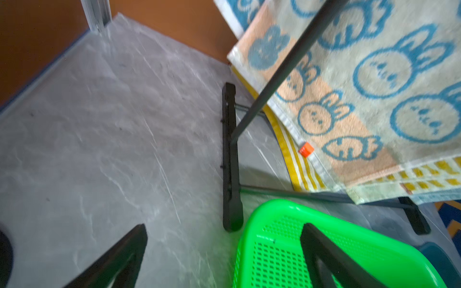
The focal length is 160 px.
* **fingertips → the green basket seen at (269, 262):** 229mm
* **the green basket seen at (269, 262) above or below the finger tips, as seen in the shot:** below
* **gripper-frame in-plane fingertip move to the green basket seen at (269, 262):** right 72mm, then down 198mm
